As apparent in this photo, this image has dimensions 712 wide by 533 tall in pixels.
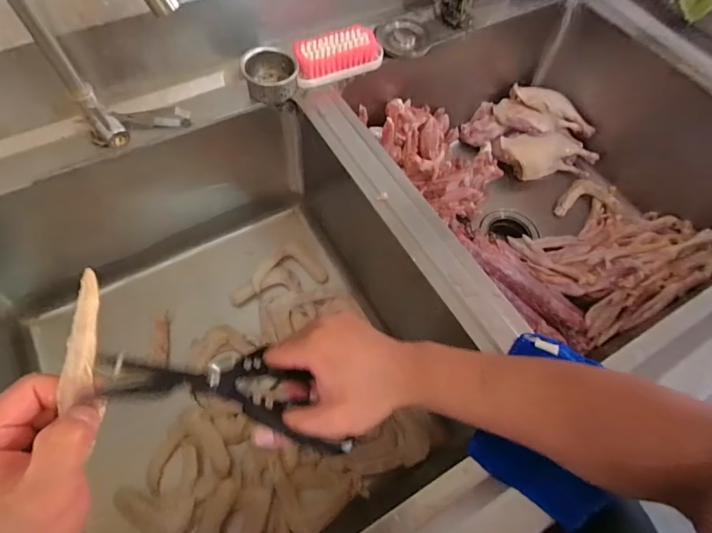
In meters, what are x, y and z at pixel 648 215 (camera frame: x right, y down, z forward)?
(0.544, -0.096, 0.779)

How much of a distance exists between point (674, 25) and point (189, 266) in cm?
91.1

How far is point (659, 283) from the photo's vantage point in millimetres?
667

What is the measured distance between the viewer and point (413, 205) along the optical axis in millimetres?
501

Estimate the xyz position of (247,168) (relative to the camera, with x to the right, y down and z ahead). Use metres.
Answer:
(-0.183, -0.165, 0.706)

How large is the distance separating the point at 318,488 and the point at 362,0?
70.3 centimetres

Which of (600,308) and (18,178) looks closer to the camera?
(18,178)

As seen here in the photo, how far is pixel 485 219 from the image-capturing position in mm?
835

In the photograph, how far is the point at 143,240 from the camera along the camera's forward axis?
0.696 meters

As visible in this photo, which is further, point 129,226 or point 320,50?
point 129,226

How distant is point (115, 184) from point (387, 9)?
503 millimetres

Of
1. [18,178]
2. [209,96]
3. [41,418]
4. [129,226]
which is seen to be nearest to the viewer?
[41,418]

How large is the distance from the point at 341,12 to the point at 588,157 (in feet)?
1.829

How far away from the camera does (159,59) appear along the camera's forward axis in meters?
0.569

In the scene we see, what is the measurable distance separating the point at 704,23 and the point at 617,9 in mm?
147

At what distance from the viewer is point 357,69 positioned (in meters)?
0.615

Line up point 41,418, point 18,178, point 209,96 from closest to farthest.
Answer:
point 41,418, point 18,178, point 209,96

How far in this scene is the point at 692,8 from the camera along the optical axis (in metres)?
0.661

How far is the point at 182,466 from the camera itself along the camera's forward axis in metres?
0.559

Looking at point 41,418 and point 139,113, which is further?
point 139,113

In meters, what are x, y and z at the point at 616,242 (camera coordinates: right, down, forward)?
(0.454, -0.041, 0.730)

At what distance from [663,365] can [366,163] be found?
1287 millimetres

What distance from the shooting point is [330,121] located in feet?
1.853
